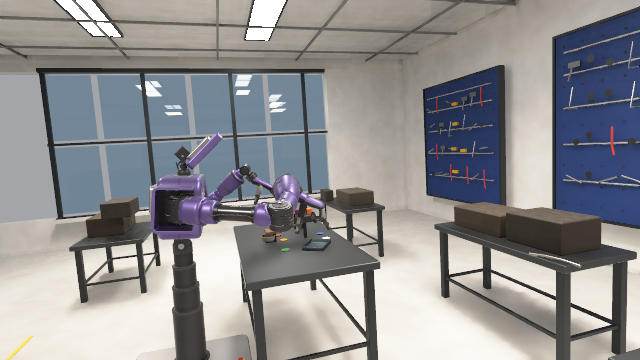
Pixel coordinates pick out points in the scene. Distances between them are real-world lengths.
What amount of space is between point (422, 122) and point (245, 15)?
157.91 inches

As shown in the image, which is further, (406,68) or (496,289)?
(406,68)

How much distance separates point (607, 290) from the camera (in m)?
3.242

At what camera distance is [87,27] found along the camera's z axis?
4.592 metres

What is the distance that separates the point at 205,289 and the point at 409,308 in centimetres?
219.7

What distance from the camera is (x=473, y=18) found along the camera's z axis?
17.327 ft

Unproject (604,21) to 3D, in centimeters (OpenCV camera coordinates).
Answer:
(285.2, -158.9, 350.4)

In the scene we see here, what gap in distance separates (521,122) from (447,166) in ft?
5.141

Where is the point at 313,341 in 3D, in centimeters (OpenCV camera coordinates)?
(-5.0, 124.4, 269.2)

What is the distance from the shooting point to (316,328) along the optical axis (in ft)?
9.458

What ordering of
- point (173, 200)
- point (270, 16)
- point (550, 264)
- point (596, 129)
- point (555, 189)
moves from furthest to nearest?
point (270, 16), point (555, 189), point (596, 129), point (550, 264), point (173, 200)

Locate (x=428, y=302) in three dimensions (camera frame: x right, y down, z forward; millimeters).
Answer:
(1001, 1130, 3224)

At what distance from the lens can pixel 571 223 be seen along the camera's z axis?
2209mm

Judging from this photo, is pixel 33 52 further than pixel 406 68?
No

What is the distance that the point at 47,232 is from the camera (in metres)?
5.942

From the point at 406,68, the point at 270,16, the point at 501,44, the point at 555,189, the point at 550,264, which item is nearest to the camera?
the point at 550,264

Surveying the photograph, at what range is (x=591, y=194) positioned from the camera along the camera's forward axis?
379.1 centimetres

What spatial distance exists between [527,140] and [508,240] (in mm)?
2677

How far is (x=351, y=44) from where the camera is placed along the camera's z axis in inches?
245.68

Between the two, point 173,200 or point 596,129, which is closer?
point 173,200

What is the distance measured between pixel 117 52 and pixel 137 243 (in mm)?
3787

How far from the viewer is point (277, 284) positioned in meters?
1.983

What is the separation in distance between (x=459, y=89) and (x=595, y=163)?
95.74 inches
